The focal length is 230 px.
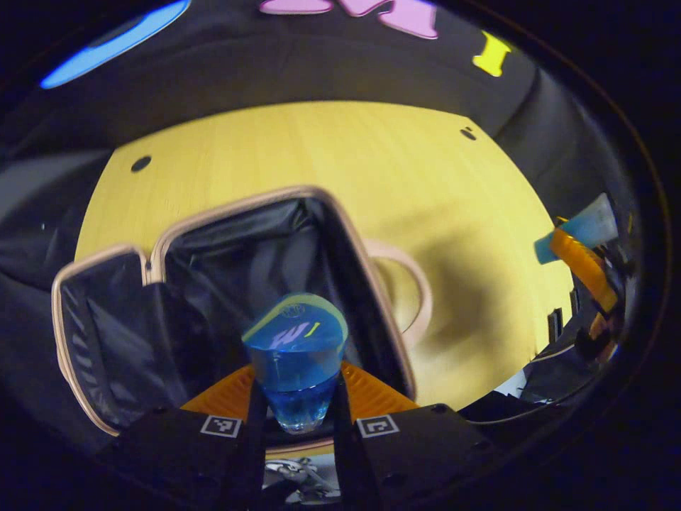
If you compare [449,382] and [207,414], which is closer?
[207,414]

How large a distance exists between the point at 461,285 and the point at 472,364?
0.138 meters

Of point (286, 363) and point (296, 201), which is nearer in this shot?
point (286, 363)

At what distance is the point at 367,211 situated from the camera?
32.8 cm

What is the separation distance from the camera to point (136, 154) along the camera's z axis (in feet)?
1.027

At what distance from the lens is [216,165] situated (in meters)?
0.325

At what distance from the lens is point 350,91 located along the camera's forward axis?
40.4 cm

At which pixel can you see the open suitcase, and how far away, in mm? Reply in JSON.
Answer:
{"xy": [244, 284], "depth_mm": 239}

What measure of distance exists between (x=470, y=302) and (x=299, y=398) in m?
0.301

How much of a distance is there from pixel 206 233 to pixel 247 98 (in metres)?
0.388

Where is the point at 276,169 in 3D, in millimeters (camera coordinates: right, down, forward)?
(-99, -157, 336)

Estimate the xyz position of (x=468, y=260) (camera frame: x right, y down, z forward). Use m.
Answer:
(0.205, 0.008, 0.324)

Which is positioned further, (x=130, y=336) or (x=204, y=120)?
(x=204, y=120)

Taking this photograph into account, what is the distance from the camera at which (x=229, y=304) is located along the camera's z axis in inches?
8.87

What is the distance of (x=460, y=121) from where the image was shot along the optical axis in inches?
20.29

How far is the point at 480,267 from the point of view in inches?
12.77

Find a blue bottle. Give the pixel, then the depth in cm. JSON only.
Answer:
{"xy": [296, 358], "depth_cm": 8.2}

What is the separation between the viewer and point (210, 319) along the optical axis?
21.2cm

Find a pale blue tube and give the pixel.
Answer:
(583, 228)

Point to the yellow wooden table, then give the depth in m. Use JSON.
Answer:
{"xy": [343, 157], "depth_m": 0.367}

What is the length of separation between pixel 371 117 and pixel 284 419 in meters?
0.582
